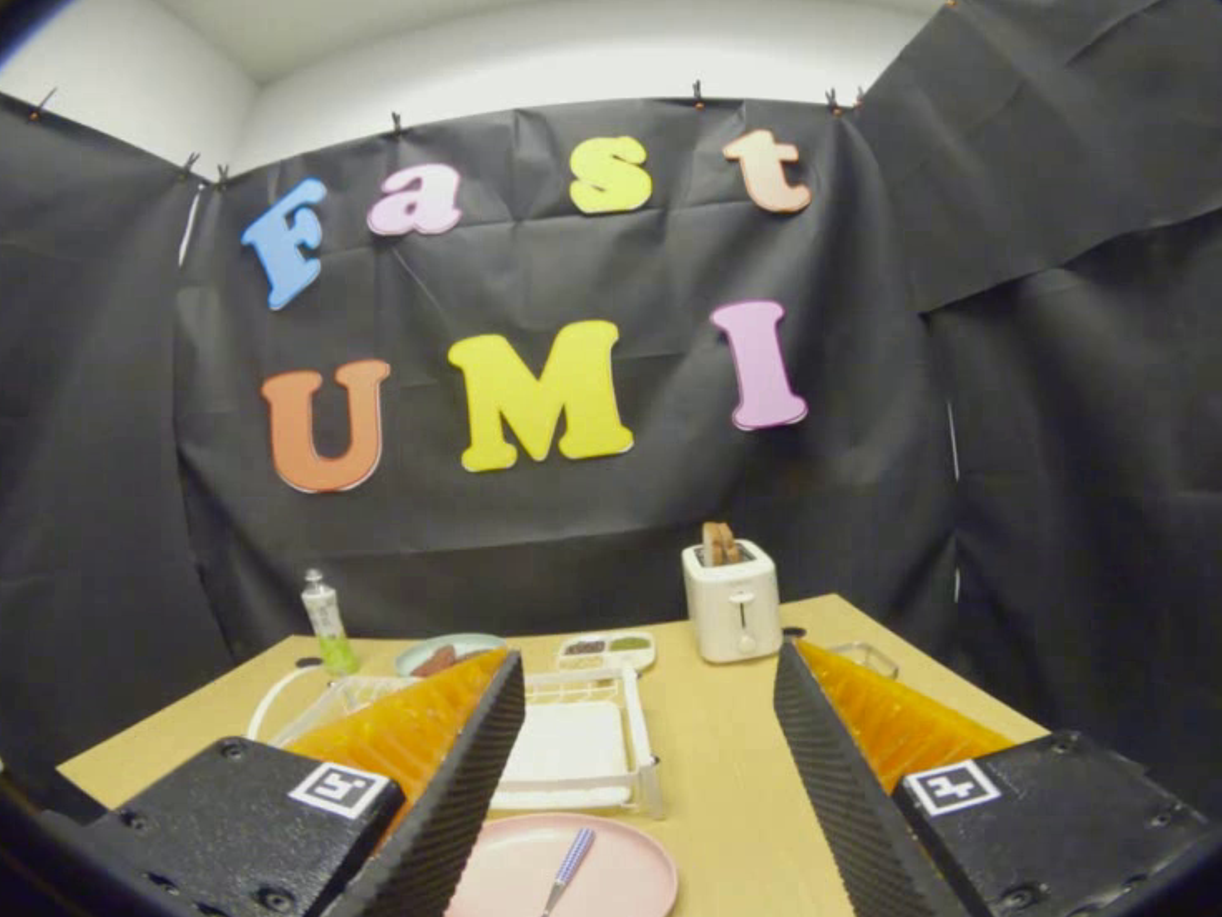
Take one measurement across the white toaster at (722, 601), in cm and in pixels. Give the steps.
Real span ≈ 13.2 cm
Opposite edges: (687, 606), (778, 594)
Apparent span = √((778 - 687)² + (606 - 594)²) = 92 px
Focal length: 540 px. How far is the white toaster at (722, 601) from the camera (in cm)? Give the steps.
Depth = focal length × real span / apparent span = 540 × 13.2 / 92 = 77.5 cm
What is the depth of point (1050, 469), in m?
0.786
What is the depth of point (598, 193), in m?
1.094
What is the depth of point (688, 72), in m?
1.146
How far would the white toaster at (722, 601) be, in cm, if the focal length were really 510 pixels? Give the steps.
Depth = focal length × real span / apparent span = 510 × 13.2 / 92 = 73.2 cm
